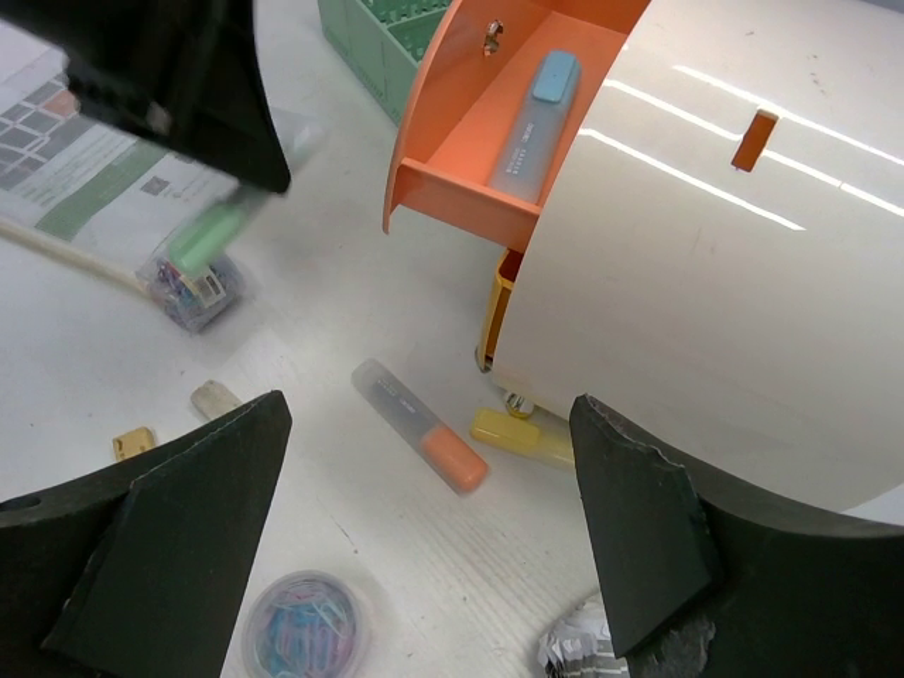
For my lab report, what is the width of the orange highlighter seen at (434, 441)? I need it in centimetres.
2.7 cm.

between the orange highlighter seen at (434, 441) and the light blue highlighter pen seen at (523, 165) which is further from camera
The orange highlighter.

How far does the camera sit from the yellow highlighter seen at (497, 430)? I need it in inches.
14.7 in.

